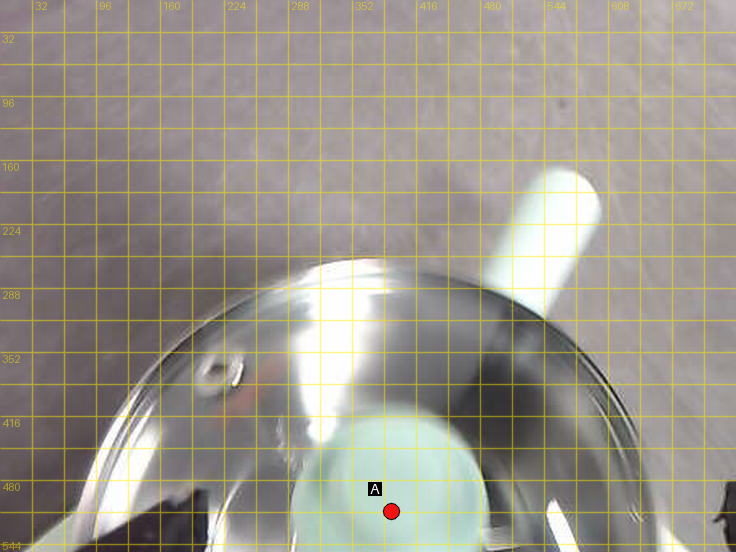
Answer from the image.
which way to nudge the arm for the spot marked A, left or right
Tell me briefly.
It's left for the spot marked A.
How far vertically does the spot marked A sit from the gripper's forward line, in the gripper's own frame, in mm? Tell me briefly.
Jog 27 mm down.
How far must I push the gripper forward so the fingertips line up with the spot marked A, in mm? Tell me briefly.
38 mm or so.
